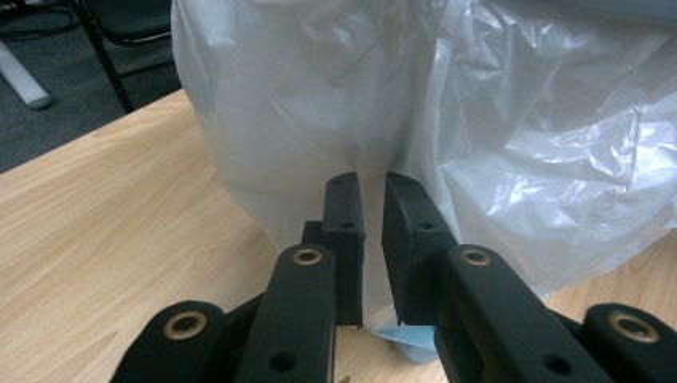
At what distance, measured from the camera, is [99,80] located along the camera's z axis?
1.27 meters

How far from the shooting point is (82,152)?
0.33 meters

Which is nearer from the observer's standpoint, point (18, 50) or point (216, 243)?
point (216, 243)

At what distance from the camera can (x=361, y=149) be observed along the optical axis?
0.353ft

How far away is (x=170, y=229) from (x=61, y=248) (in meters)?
0.08

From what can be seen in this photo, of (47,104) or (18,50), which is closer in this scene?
(47,104)

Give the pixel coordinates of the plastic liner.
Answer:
[510,150]

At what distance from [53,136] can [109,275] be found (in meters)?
1.14

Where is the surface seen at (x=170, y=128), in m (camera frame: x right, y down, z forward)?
(-0.175, -0.066, 0.359)

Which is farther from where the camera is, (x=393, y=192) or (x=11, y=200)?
(x=11, y=200)

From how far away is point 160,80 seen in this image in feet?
4.24

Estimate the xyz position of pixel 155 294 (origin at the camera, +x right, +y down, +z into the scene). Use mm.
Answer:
(-136, 76, 256)

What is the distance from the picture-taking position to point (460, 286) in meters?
0.07

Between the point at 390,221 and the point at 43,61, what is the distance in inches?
68.39

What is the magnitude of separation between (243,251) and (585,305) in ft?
0.94

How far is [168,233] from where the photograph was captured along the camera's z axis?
0.29 m

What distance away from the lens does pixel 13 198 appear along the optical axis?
0.961ft

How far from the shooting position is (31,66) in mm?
1287
